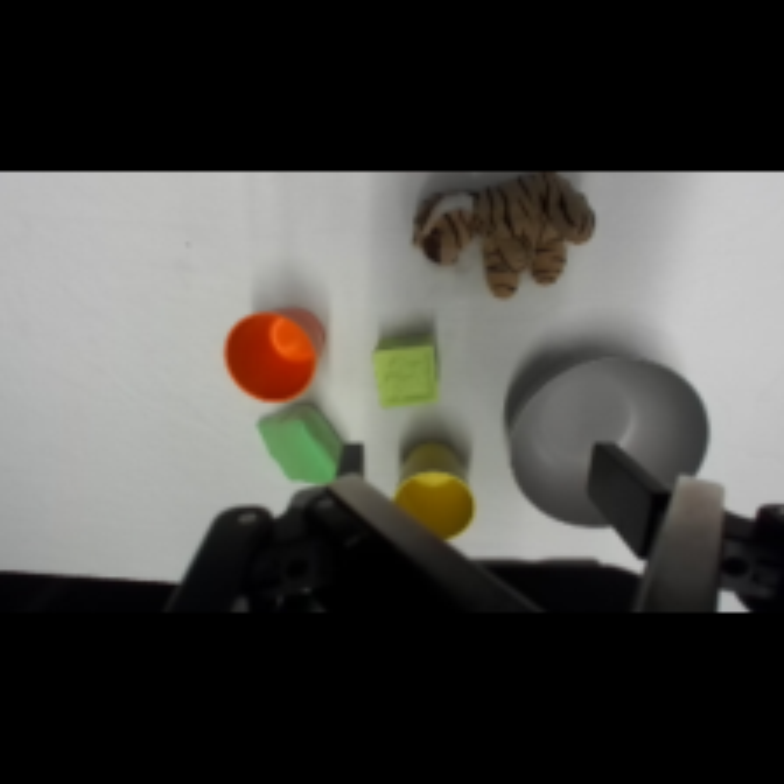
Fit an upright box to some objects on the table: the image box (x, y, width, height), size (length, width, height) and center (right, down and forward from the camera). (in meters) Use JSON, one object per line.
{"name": "tiger plush toy", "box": [413, 172, 182, 126], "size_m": [0.145, 0.093, 0.043], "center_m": [0.096, -0.135, 0.378]}
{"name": "green block", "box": [259, 406, 84, 77], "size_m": [0.081, 0.075, 0.057], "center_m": [-0.096, 0.054, 0.451]}
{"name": "orange cup", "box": [224, 308, 102, 94], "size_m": [0.085, 0.078, 0.075], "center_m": [-0.102, -0.040, 0.407]}
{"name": "yellow cup", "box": [396, 444, 80, 95], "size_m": [0.086, 0.078, 0.081], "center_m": [0.045, 0.099, 0.447]}

